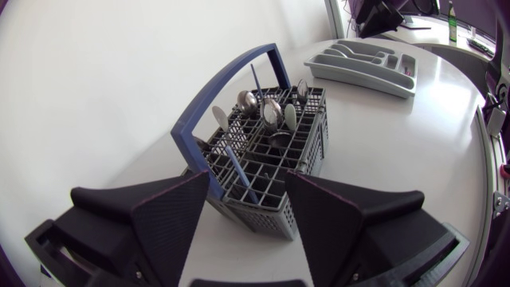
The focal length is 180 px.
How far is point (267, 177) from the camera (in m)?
0.178
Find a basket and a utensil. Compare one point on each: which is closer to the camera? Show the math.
Basket: pixel (256, 206), depth ≈ 15.7 cm
Utensil: pixel (247, 100), depth ≈ 26.2 cm
Compare the depths: 15.7 < 26.2
Closer to the camera: basket
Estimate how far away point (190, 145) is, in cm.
14.1
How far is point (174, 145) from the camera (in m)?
0.527
